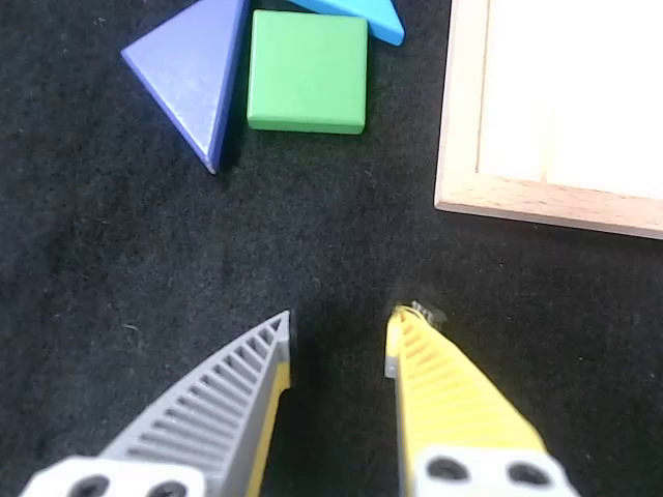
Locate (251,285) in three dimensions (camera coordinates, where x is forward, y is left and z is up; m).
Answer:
(0.138, 0.020, -0.012)

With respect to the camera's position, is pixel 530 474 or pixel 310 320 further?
pixel 310 320

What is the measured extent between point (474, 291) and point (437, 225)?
0.073ft

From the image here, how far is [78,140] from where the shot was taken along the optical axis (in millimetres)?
142

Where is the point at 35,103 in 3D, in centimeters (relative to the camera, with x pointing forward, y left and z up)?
(14.3, 8.6, 4.2)

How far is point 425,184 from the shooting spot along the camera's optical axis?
144 mm

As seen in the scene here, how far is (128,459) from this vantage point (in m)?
0.076

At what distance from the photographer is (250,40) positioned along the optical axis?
14.9 cm

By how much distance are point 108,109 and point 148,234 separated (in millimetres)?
41

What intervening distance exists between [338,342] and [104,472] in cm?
7.6

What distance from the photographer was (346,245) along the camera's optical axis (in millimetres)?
141

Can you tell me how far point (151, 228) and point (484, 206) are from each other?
98mm

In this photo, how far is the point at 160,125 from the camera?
0.470 ft

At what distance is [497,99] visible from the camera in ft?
0.481

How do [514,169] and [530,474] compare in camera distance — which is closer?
[530,474]

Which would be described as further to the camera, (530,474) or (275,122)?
(275,122)

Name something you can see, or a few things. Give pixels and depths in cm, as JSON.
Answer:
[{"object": "green square", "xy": [308, 70], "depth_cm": 14.1}]

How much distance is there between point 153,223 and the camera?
14.0cm
